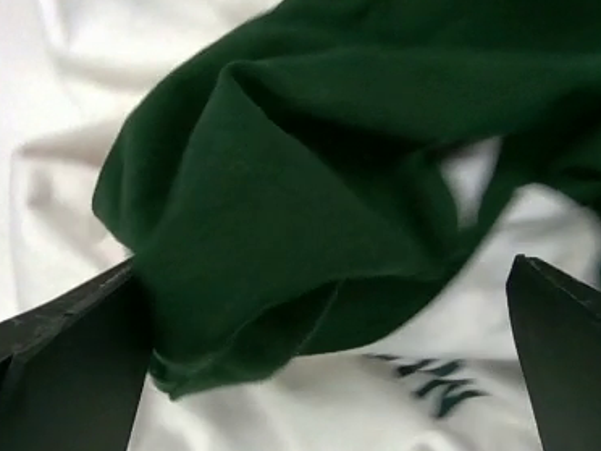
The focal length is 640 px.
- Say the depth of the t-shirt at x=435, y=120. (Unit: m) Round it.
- 0.17 meters
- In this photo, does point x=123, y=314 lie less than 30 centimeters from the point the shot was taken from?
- Yes
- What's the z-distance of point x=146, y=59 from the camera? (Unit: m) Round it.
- 0.27 meters
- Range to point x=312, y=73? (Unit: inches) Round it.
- 6 inches
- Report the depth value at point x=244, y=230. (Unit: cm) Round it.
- 14 centimeters
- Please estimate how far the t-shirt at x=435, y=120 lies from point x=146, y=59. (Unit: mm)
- 152 millimeters
